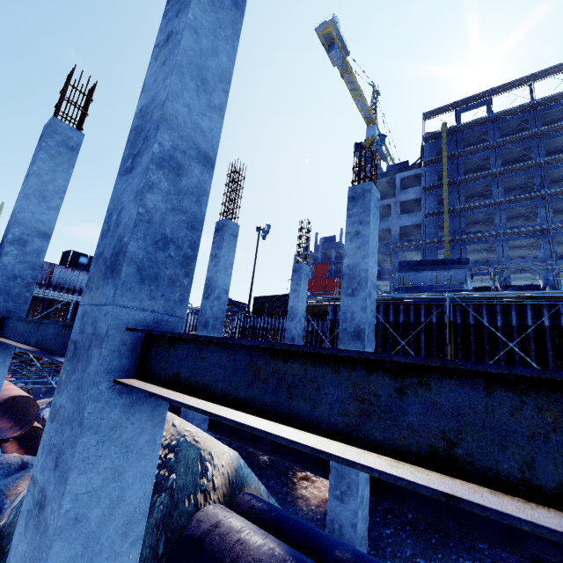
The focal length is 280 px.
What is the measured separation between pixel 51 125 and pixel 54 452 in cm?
672

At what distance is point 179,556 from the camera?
2809 millimetres

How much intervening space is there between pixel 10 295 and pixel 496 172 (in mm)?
44574

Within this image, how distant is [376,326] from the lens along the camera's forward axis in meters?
15.3

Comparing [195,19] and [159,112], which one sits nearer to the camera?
[159,112]

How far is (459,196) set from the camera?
3662 cm

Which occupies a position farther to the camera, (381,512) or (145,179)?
(381,512)

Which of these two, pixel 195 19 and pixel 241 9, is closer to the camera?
pixel 195 19

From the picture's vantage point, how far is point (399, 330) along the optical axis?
14461mm

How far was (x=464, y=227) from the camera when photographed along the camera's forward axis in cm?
3553

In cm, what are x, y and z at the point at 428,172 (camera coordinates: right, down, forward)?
(2097, -1546, 4006)

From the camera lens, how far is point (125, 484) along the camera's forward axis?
1.98 meters

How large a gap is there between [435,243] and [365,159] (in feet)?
113

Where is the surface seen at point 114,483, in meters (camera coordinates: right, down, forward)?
(-1.14, 1.38, 1.93)

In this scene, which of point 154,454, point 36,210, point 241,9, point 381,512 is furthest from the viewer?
point 381,512

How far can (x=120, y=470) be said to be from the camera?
1.97 metres

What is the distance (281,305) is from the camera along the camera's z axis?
3089 cm

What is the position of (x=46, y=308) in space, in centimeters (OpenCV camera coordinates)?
(-2096, 239, 2508)

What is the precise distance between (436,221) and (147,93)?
3988 cm

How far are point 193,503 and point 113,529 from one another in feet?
7.96

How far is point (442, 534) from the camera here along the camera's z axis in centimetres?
649

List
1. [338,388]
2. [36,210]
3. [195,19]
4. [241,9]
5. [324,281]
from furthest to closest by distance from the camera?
[324,281] → [36,210] → [241,9] → [195,19] → [338,388]

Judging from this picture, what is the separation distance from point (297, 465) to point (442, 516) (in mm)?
3681
